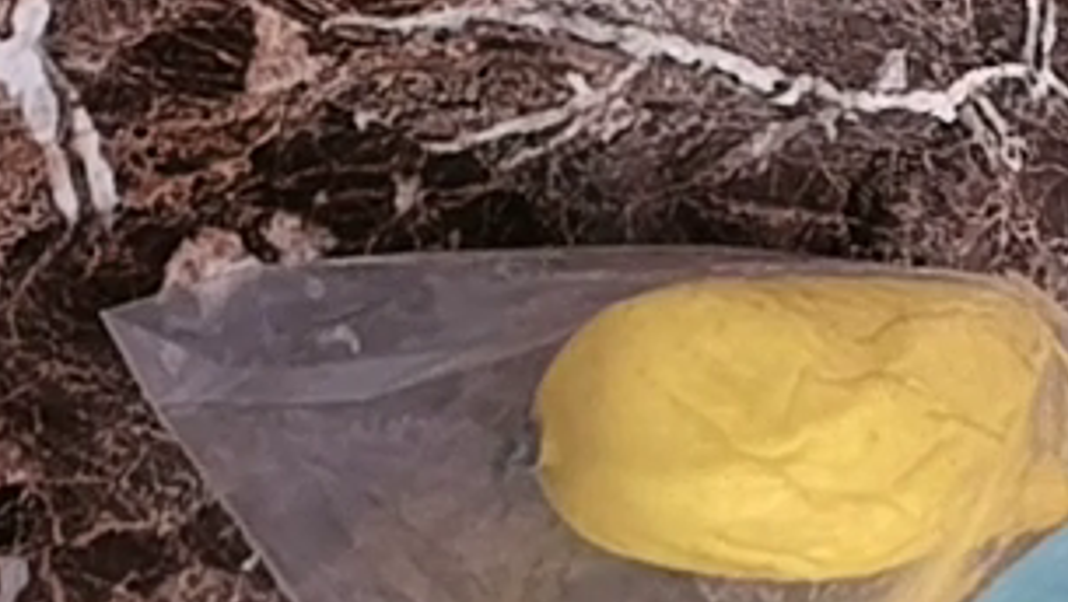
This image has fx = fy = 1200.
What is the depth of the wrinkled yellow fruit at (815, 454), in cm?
17.5
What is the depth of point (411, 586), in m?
0.173
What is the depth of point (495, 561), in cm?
17.9
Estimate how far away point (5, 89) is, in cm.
14.4
